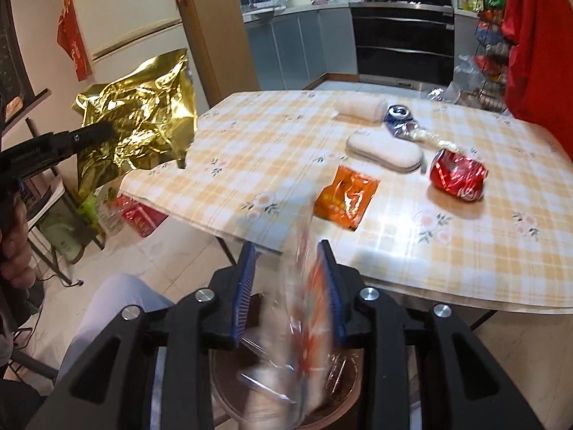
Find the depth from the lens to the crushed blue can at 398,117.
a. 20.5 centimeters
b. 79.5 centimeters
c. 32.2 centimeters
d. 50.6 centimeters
d

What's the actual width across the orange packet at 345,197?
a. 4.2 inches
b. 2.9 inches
b

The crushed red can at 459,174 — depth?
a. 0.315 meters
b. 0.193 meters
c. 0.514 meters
a

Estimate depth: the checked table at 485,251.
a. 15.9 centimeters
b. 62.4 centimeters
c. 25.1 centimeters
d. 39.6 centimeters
c

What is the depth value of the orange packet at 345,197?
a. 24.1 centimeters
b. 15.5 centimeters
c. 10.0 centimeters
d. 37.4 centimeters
d

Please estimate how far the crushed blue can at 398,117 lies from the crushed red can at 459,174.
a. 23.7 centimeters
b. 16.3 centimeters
a

